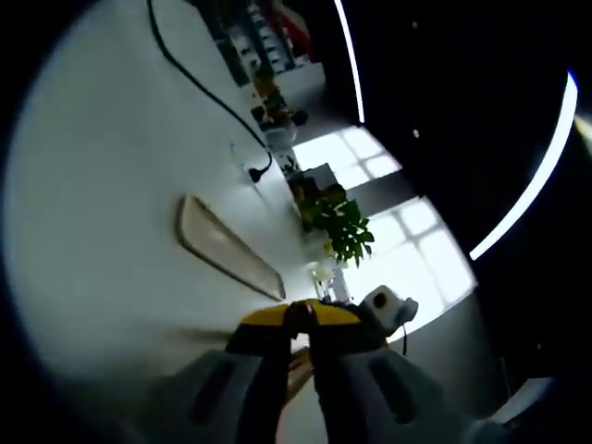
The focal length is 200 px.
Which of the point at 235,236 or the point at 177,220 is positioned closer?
the point at 177,220

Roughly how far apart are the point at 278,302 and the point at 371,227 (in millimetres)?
2616

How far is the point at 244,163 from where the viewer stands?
0.409 metres

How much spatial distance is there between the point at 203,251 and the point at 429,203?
10.527 ft

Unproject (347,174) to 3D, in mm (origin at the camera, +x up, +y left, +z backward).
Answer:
(794, -816, -3336)

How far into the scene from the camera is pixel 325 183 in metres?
2.883

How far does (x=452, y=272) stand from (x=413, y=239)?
791mm

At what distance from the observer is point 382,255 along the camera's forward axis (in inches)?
95.74

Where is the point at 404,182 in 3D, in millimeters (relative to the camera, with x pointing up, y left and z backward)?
(603, -1717, -2868)

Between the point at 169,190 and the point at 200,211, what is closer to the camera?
the point at 169,190

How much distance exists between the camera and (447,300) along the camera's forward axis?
5.989ft

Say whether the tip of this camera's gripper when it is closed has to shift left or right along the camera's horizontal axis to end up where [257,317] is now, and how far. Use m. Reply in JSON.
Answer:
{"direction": "left", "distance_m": 0.019}

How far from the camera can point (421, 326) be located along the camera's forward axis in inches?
70.24

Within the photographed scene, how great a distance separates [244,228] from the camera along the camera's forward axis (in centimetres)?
28.1

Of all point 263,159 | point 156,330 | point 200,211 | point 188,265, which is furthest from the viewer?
point 263,159

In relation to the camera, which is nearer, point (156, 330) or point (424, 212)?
point (156, 330)

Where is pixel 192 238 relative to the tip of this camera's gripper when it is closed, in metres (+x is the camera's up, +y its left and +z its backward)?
(0.034, 0.090, -0.022)

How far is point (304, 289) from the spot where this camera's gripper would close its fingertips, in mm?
440

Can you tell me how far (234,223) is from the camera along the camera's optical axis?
0.829 feet

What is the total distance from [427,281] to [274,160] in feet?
7.755

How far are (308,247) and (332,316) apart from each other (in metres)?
0.858

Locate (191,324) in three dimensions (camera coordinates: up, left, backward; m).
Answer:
(-0.073, 0.077, -0.104)

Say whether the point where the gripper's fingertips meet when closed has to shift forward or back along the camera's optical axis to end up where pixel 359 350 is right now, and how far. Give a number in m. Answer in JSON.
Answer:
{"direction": "back", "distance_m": 0.067}

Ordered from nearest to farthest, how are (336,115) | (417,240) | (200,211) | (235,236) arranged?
(200,211)
(235,236)
(417,240)
(336,115)

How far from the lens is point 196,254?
0.480 ft

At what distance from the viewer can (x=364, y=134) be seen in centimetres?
376.6

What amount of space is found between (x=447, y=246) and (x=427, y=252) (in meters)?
0.347
